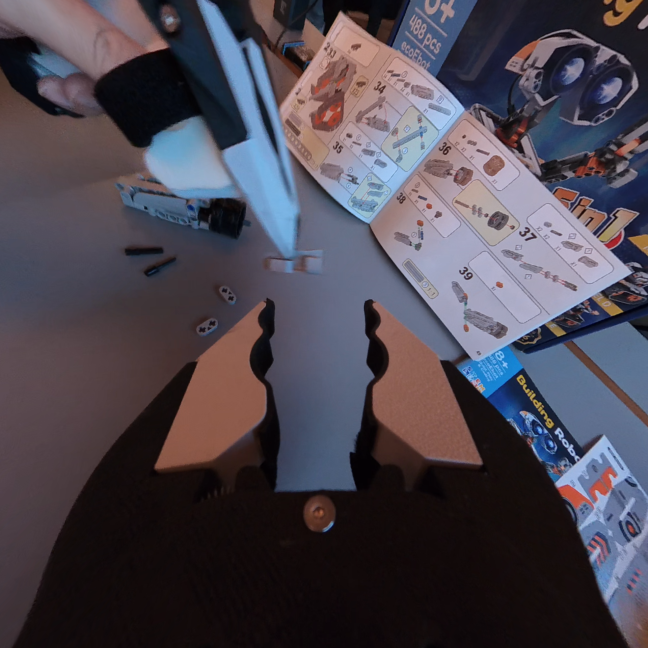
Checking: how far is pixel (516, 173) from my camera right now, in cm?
21.8 centimeters
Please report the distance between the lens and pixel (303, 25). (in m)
0.492 meters
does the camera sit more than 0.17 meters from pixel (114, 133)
yes
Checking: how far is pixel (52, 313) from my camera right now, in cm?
16.3 centimeters
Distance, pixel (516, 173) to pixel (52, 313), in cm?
34.1 centimeters
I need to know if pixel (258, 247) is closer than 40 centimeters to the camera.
yes
